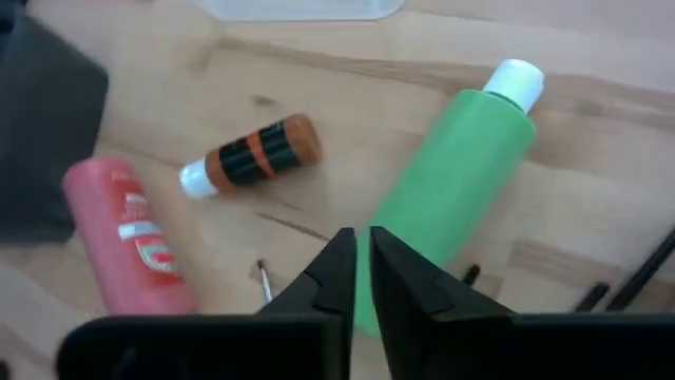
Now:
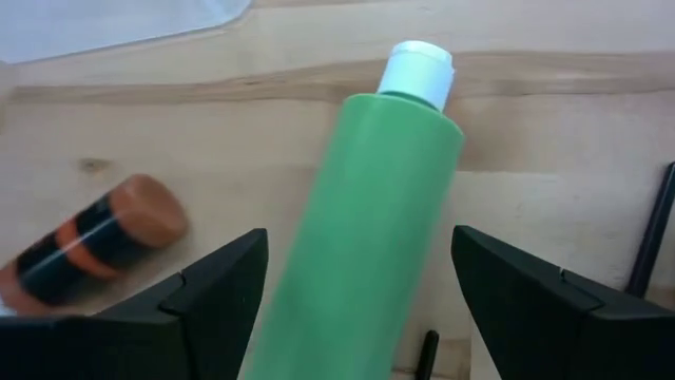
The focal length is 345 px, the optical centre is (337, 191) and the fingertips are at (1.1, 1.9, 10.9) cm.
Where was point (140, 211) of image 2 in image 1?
[303, 137]
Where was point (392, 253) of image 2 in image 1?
[465, 195]
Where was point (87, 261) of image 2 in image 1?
[263, 161]
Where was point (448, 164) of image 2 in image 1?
[520, 150]
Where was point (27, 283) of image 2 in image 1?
[224, 165]
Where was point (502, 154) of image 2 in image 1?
[567, 156]
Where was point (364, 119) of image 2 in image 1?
[468, 108]
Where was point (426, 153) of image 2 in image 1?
[506, 138]
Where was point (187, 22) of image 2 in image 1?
[351, 12]
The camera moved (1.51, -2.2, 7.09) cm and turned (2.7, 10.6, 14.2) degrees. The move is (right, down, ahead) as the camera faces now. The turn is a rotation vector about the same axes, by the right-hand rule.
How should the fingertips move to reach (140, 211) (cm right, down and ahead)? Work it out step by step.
Match in image 1: (303, 137)
Lens distortion: small
Without the rotation = (303, 137) rotated by (-2.7, -10.6, -14.2) degrees = (227, 170)
Parallax in x = 227 - 140 = 87 px
Pixels from centre = 227 - 337 = -110 px
Depth = (focal length · move right - pixels from centre · move ahead) / parallax = (345 · 1.51 - (-110) · 7.09) / 87 = (520.95 - (-779.9)) / 87 = 1300.85 / 87 = 15.0 cm
Right of the camera = (x - centre x) · depth / focal length = (140 - 337) · 15.0 / 345 = -8.6 cm
Down from the camera = (y - centre y) · depth / focal length = (211 - 191) · 15.0 / 345 = 0.9 cm
From the fingertips = (right, down, depth) - fingertips = (-8.6, 0.9, 15.0) - (1.1, 1.9, 10.9) = (-9.7, -1.0, 4.1) cm
Between the fingers? no
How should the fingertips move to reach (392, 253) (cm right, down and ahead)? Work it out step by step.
Match in image 1: (465, 195)
Lens distortion: small
Without the rotation = (465, 195) rotated by (-2.7, -10.6, -14.2) degrees = (396, 188)
Parallax in y = 188 - 253 = -65 px
Pixels from centre = 188 - 191 = -3 px
Depth = (focal length · move down - pixels from centre · move ahead) / parallax = (345 · (-2.2) - (-3) · 7.09) / (-65) = (-759 - (-21.27)) / (-65) = -737.73 / (-65) = 11.3 cm
Right of the camera = (x - centre x) · depth / focal length = (392 - 337) · 11.3 / 345 = 1.8 cm
Down from the camera = (y - centre y) · depth / focal length = (253 - 191) · 11.3 / 345 = 2.0 cm
From the fingertips = (right, down, depth) - fingertips = (1.8, 2.0, 11.3) - (1.1, 1.9, 10.9) = (0.7, 0.1, 0.4) cm
Between the fingers? yes
